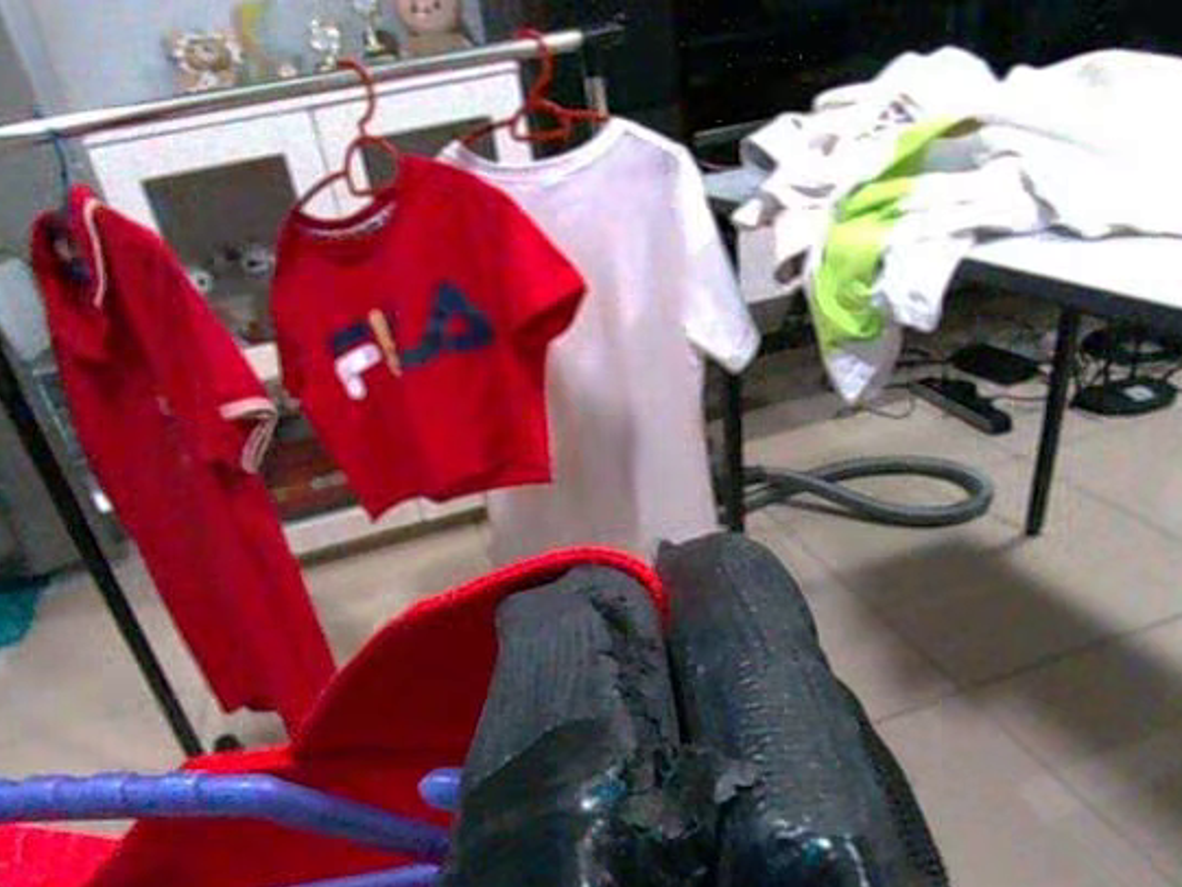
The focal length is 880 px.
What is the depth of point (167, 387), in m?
0.84
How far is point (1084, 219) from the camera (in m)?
0.62
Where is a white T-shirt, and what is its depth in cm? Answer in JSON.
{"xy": [619, 202], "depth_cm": 93.8}
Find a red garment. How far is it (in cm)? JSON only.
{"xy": [473, 293], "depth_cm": 89.5}
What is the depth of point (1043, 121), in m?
0.65
